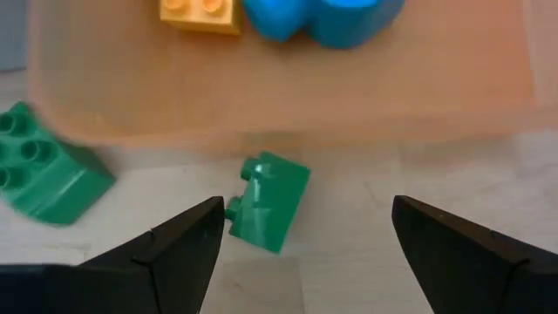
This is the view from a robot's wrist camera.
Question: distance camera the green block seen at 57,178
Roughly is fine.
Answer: 0.12 m

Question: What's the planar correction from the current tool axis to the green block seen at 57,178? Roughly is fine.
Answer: Left by 0.11 m and up by 0.00 m

